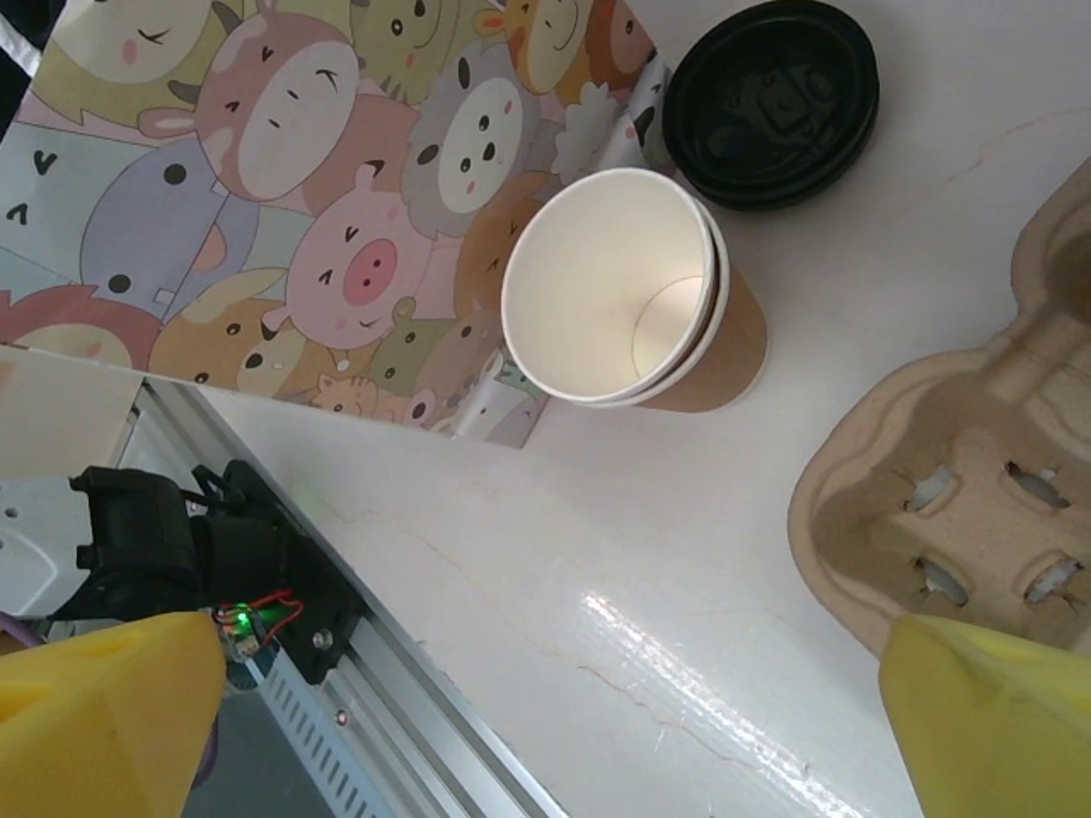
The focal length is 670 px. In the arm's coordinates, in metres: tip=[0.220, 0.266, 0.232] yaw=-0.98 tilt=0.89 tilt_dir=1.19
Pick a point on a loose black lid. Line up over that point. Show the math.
Loose black lid: pixel (771, 99)
Spot straight below the gripper: (830, 600)
Gap right in the picture ≈ -0.013 m
Gap up in the picture ≈ 0.221 m
Picture right, in the arm's axes = (cos(yaw), sin(yaw)) = (cos(-0.98), sin(-0.98)) = (0.557, -0.830)
Picture up, in the arm's axes = (-sin(yaw), cos(yaw)) = (0.830, 0.557)
Move = gap right × picture right + gap up × picture up = -0.013 × (0.557, -0.830) + 0.221 × (0.830, 0.557) = (0.176, 0.134) m
Goal = tip + move = (0.220, 0.266) + (0.176, 0.134) = (0.396, 0.400) m
Distance to move = √(0.176² + 0.134²) = 0.221 m
Lined up to begin with (within 0.02 m)? 0.221 ≥ 0.02, so no
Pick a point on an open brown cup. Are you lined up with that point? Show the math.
Open brown cup: pixel (612, 290)
Spot straight below the gripper: (830, 600)
Gap right in the picture ≈ -0.084 m
Gap up in the picture ≈ 0.135 m
Picture right, in the arm's axes = (cos(yaw), sin(yaw)) = (cos(-0.98), sin(-0.98)) = (0.557, -0.830)
Picture up, in the arm's axes = (-sin(yaw), cos(yaw)) = (0.830, 0.557)
Move = gap right × picture right + gap up × picture up = -0.084 × (0.557, -0.830) + 0.135 × (0.830, 0.557) = (0.065, 0.145) m
Goal = tip + move = (0.220, 0.266) + (0.065, 0.145) = (0.285, 0.411) m
Distance to move = √(0.065² + 0.145²) = 0.159 m
Lined up (within 0.02 m)? 0.159 ≥ 0.02, so no
